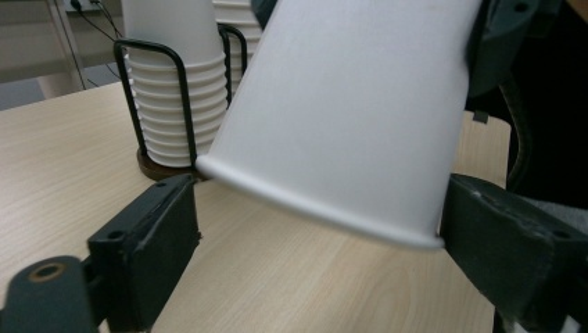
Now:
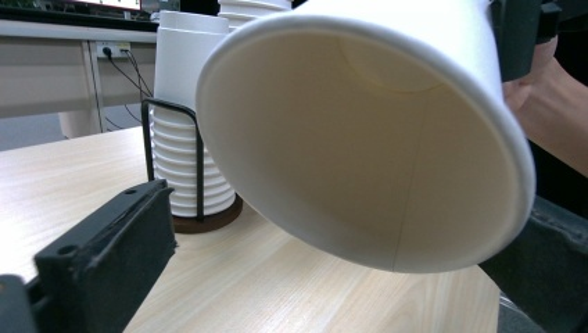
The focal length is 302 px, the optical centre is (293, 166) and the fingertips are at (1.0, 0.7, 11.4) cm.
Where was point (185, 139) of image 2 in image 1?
[167, 83]
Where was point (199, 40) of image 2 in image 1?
out of view
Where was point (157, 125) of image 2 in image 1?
[135, 70]
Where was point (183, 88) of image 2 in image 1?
[158, 26]
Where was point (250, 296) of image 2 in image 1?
[245, 247]
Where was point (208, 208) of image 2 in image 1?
[201, 157]
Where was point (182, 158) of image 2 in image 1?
[167, 105]
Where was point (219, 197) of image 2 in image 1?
[212, 145]
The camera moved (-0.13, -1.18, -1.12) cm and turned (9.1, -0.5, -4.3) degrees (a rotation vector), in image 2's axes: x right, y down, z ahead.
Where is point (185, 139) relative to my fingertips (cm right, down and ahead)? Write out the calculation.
Match in image 1: (167, 83)
Lens distortion: small
Without the rotation = (167, 83) rotated by (-9.1, 0.5, 4.3) degrees = (179, 124)
Shift in y = 124 - 139 = -15 px
Pixels from centre = 124 - 166 = -42 px
Depth = (focal length * move down - pixels from centre * move ahead) / shift = (302 * (-1.18) - (-42) * (-1.12)) / (-15) = (-356.36 - 47.04) / (-15) = -403.4 / (-15) = 26.9 cm
Right of the camera = (x - centre x) * depth / focal length = (185 - 293) * 26.9 / 302 = -9.6 cm
Down from the camera = (y - centre y) * depth / focal length = (139 - 166) * 26.9 / 302 = -2.4 cm
From the fingertips = (right, down, depth) - fingertips = (-9.6, -2.4, 26.9) - (1.0, 0.7, 11.4) = (-10.6, -3.1, 15.5) cm
Between the fingers? no
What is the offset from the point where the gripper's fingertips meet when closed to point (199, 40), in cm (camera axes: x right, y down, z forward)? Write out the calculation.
Match in image 1: out of view, so can't triangulate
Estimated depth ~ 24.9 cm
Right of the camera ~ -7.9 cm
Down from the camera ~ -10.4 cm
From the fingertips = (right, down, depth) - fingertips = (-7.9, -10.4, 24.9) - (1.0, 0.7, 11.4) = (-8.9, -11.1, 13.5) cm
Between the fingers? no
